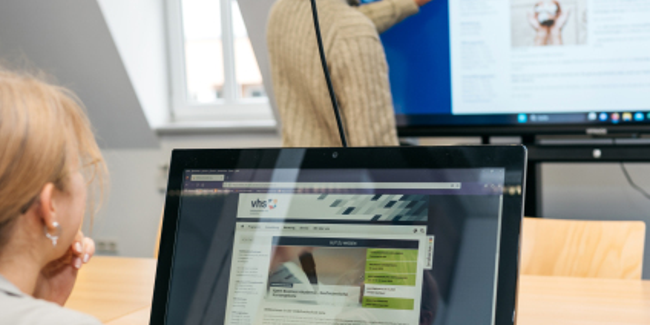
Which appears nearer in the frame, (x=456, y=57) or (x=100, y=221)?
(x=456, y=57)

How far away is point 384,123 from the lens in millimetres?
1959

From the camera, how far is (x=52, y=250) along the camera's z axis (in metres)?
0.70

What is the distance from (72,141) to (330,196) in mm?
356

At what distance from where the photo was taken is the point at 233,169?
100cm

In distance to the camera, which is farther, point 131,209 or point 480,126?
point 131,209

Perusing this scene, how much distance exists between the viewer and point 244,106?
4.25m

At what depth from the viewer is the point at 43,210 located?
0.63 m

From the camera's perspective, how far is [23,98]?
0.61 metres

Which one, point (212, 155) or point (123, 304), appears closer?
point (212, 155)

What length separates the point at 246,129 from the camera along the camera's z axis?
12.9ft

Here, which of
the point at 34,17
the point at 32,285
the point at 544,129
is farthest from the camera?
the point at 34,17

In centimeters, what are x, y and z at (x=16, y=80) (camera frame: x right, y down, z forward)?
(-24, -6, 63)

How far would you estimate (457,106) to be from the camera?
2.73 meters

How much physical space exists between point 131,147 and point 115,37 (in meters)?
0.64

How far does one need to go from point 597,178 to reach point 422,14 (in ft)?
3.71

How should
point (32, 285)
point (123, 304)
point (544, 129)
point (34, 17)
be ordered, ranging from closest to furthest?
point (32, 285)
point (123, 304)
point (544, 129)
point (34, 17)

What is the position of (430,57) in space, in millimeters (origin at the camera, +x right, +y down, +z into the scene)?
(359, -357, 2732)

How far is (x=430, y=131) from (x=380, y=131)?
2.91 feet

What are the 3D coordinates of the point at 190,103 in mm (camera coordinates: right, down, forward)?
(-720, -316, 4334)

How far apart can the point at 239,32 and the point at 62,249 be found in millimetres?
3638

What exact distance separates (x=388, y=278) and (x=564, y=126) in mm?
1869

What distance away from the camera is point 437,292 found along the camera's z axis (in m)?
0.86
